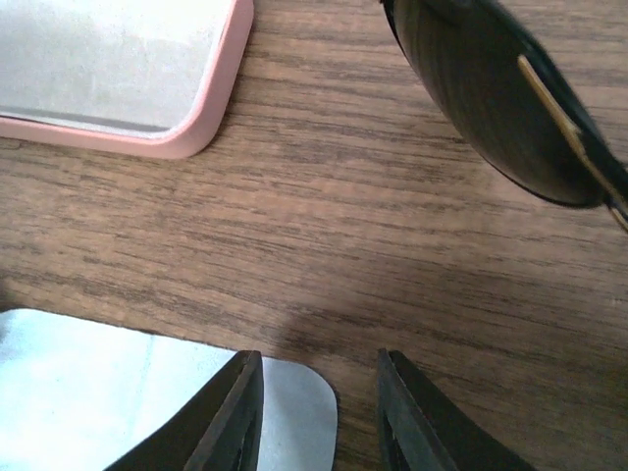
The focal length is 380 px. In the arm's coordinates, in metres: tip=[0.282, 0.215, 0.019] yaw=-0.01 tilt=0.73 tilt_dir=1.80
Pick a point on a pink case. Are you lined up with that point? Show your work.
Pink case: pixel (188, 137)
Going straight down, the gripper lands at: (324, 371)
Error right in the picture ≈ -0.037 m
Error up in the picture ≈ 0.066 m
Picture right, in the arm's axes = (cos(yaw), sin(yaw)) = (cos(-0.01), sin(-0.01)) = (1.000, -0.010)
Picture up, in the arm's axes = (-sin(yaw), cos(yaw)) = (0.010, 1.000)
Move = error right × picture right + error up × picture up = -0.037 × (1.000, -0.010) + 0.066 × (0.010, 1.000) = (-0.036, 0.066) m
Target = tip + move = (0.282, 0.215) + (-0.036, 0.066) = (0.246, 0.281) m
Distance to move = √((-0.036)² + 0.066²) = 0.075 m
Lined up (within 0.02 m)? 0.075 ≥ 0.02, so no
